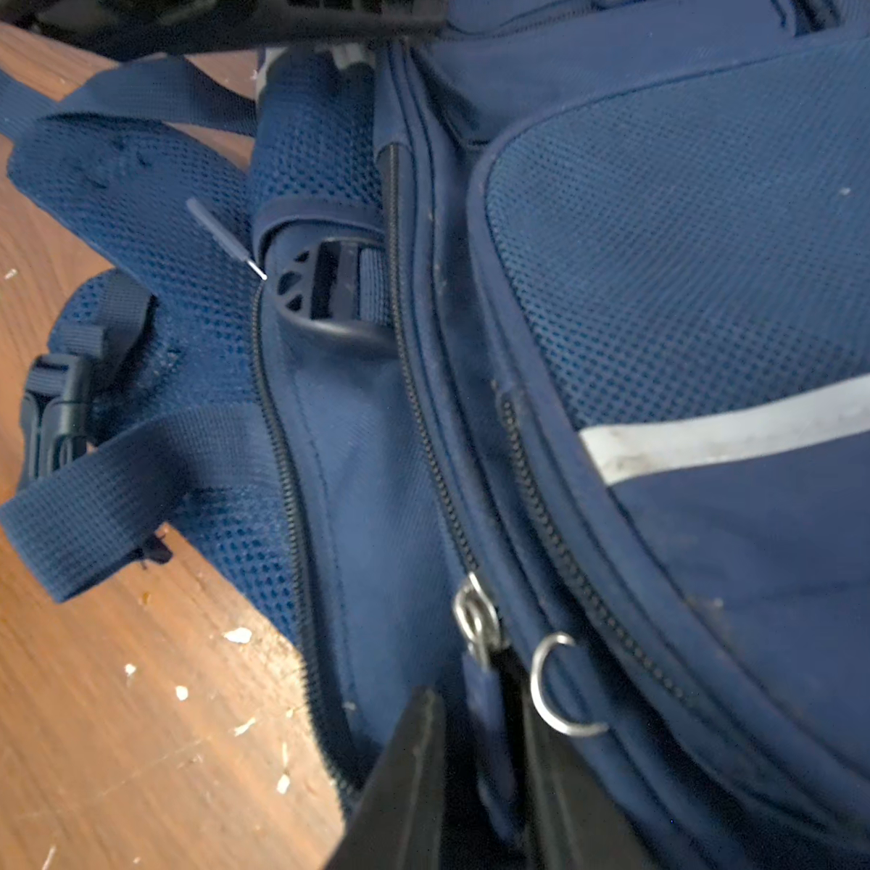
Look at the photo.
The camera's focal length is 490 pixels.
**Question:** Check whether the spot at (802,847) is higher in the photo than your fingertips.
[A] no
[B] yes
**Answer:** A

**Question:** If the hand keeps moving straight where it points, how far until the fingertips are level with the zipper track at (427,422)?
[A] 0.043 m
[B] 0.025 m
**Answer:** B

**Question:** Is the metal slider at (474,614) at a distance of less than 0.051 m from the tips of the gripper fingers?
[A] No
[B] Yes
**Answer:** B

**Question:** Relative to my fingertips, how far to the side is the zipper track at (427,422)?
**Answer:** 0.005 m to the left.

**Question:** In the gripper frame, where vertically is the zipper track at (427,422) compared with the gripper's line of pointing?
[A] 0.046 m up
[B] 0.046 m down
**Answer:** A

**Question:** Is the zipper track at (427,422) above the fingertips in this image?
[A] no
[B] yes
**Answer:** B

